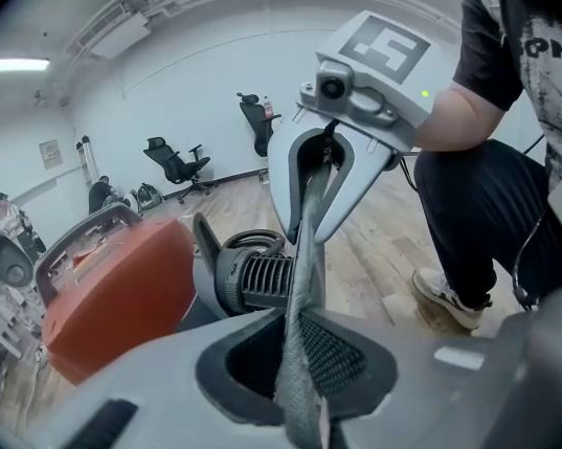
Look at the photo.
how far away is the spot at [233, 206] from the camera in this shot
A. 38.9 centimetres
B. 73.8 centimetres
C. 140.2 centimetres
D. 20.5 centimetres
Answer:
C.
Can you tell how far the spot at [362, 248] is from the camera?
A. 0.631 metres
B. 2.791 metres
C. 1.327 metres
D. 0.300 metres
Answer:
A.
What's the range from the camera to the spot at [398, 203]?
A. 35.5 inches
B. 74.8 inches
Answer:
A.
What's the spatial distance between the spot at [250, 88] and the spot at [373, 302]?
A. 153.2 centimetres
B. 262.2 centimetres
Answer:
B.
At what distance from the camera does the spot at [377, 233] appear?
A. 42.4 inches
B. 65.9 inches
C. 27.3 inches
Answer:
C.
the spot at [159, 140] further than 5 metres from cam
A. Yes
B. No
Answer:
B.
